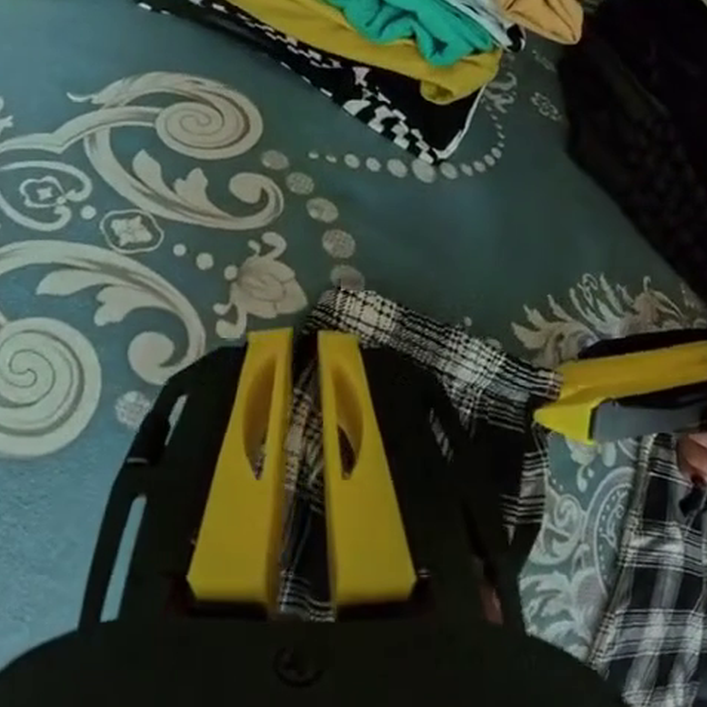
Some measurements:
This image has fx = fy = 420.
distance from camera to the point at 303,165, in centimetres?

24.5 centimetres.

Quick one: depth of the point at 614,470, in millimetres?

288 millimetres.

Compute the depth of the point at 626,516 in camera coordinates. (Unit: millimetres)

284 millimetres.

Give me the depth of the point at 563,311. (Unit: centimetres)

29.9 centimetres.

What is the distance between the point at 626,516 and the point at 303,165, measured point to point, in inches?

14.0 inches.

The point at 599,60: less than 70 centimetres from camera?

Yes.

